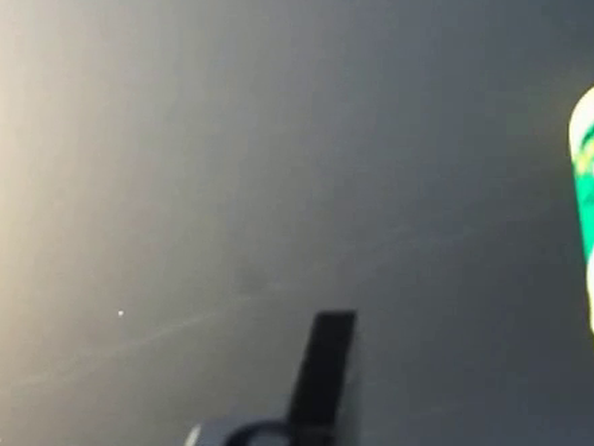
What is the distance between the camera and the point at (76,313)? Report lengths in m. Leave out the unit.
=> 0.328
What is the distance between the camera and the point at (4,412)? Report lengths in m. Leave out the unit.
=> 0.349
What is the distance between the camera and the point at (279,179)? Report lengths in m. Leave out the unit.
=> 0.295
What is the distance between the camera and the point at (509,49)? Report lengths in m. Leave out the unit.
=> 0.265
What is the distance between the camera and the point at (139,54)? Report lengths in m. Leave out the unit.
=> 0.290
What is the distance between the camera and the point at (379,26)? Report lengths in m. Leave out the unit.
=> 0.271
